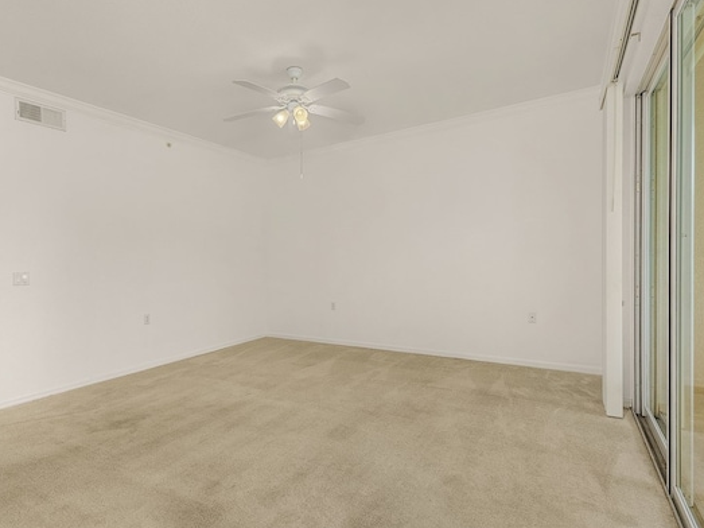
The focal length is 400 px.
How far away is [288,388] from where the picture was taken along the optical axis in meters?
3.69

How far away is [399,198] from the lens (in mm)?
5130

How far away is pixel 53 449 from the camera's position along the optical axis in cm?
242

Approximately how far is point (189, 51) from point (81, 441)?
2.87 meters

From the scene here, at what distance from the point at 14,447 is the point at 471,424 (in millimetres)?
3097

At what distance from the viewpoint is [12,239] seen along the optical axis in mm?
3212

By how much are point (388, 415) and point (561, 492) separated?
1.25m

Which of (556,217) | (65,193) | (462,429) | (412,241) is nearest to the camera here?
(462,429)

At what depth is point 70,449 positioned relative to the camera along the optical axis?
242cm

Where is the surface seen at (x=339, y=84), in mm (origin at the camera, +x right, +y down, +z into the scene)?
(-95, -1253, 2788)

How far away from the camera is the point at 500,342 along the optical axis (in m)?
4.56

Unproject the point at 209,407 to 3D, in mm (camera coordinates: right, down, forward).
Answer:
(-1182, 1180, 3180)

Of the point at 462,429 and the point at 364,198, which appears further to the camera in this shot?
the point at 364,198

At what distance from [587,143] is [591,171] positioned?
281mm

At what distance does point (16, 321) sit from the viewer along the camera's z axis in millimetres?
3230

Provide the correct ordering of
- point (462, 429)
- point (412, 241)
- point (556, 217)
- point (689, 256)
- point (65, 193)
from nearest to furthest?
point (689, 256)
point (462, 429)
point (65, 193)
point (556, 217)
point (412, 241)

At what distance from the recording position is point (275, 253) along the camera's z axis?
6.14m

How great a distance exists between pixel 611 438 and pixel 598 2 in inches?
109

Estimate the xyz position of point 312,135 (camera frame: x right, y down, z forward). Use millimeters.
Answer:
(-522, -1656, 5119)

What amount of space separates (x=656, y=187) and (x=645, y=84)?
77cm

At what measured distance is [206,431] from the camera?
8.93ft

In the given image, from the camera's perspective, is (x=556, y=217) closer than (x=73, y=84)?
No

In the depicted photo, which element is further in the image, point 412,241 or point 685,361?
point 412,241
